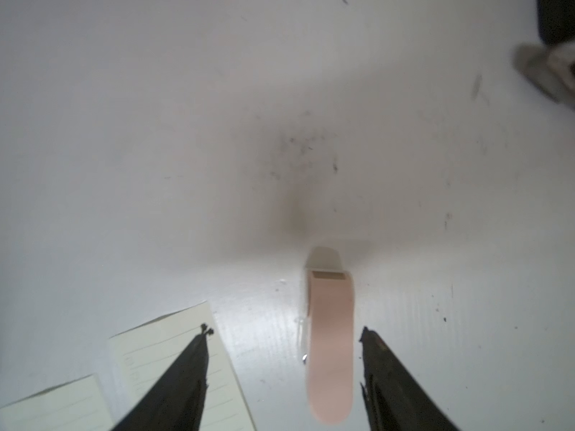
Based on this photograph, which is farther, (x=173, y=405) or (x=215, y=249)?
(x=215, y=249)

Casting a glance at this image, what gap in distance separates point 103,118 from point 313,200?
0.448ft

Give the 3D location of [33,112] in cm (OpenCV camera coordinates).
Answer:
(-15.3, -5.8, 14.1)

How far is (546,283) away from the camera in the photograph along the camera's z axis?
6.35 inches

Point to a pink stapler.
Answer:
[330,335]

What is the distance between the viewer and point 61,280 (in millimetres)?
150

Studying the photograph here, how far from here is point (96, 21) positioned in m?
0.138

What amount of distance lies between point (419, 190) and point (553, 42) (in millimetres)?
107

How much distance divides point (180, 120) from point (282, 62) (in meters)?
0.070

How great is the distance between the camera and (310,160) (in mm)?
150

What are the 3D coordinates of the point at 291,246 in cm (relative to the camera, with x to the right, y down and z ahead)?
(0.3, 1.8, 15.4)

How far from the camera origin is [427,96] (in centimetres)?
14.8

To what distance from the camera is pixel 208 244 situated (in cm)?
15.1

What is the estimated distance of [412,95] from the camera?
0.486 feet

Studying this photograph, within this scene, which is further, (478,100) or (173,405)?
(478,100)

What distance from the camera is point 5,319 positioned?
0.495ft

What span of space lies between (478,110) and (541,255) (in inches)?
3.79
